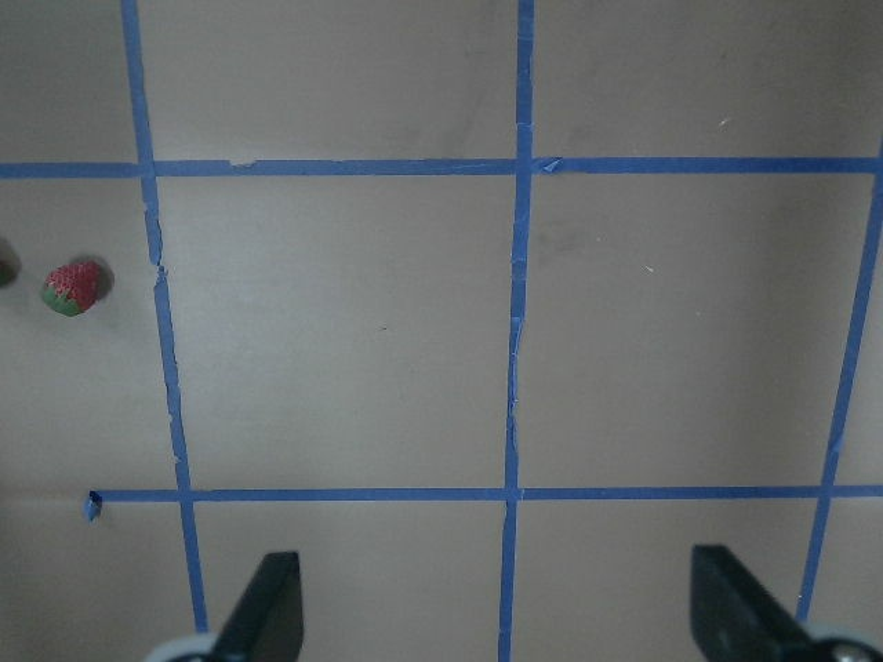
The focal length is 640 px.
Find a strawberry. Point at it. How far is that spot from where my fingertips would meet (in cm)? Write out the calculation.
Where the fingertips would meet: at (492, 563), depth ≈ 16.0 cm
Strawberry: at (72, 286), depth ≈ 40.6 cm
Forward = object depth - fingertip depth = 40.6 - 16.0 = 24.6 cm
Right of the fingertips ≈ -24.8 cm
Down from the fingertips ≈ -8.8 cm
Distance = sqrt(forward^2 + right^2 + down^2) = sqrt(24.6^2 + (-24.8)^2 + (-8.8)^2) = 36.0 cm
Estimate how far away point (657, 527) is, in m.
0.489
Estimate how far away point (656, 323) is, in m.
0.443
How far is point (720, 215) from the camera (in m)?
0.423
